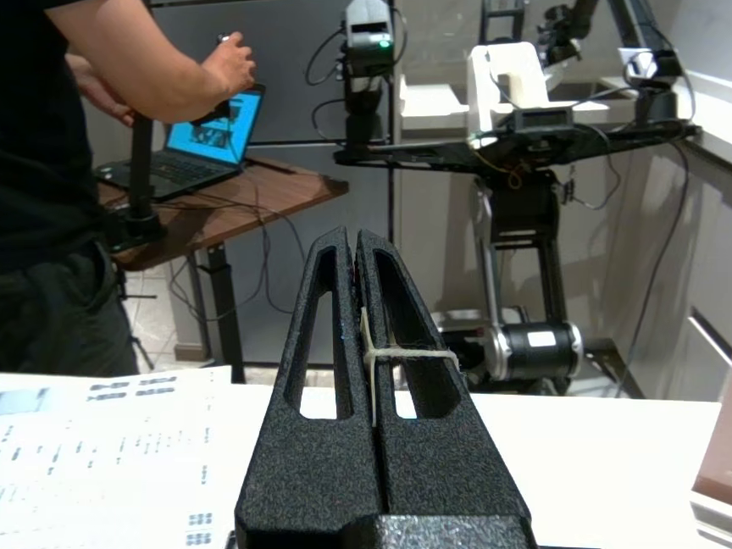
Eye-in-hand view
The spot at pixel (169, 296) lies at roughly 1.87 meters from the camera.
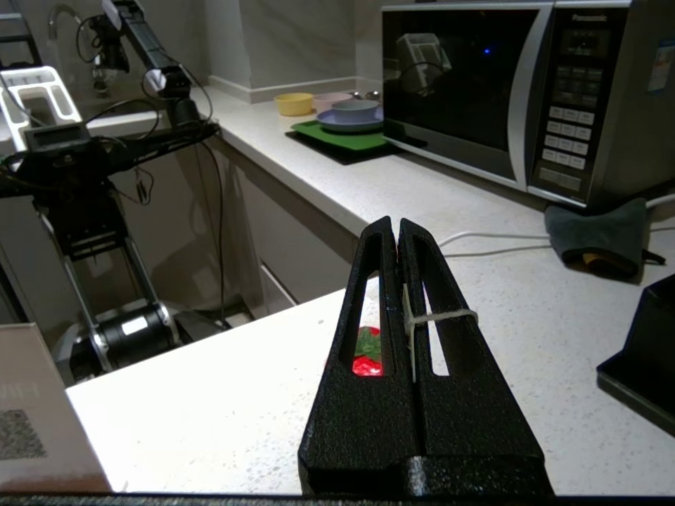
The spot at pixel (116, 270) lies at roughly 1.61 meters from the camera.
